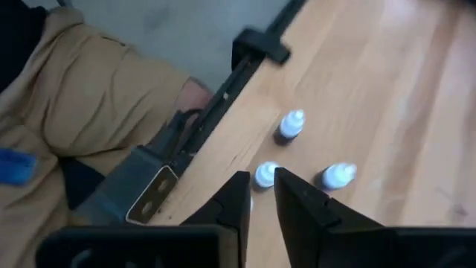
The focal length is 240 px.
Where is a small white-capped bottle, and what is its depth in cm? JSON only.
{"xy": [291, 125], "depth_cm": 19.2}
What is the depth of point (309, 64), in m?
0.254
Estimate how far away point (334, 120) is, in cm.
23.1
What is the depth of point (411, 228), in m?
0.036
